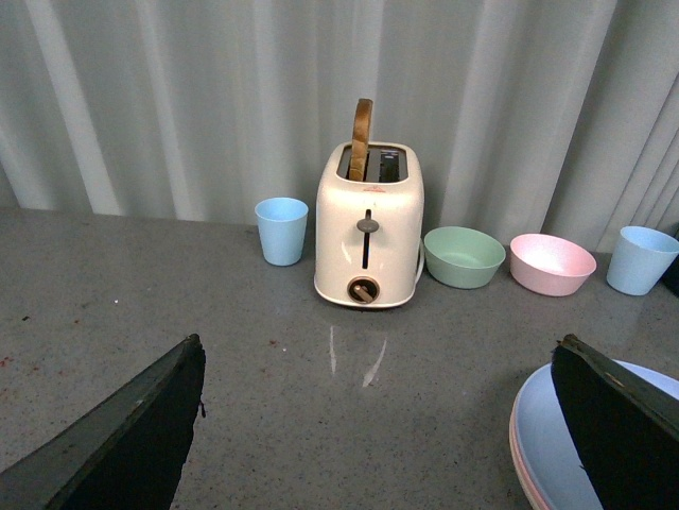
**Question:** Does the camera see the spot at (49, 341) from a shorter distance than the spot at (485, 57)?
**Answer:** Yes

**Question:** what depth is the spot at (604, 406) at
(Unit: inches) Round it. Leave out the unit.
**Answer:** 3

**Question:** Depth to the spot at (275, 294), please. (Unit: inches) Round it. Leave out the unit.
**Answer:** 23

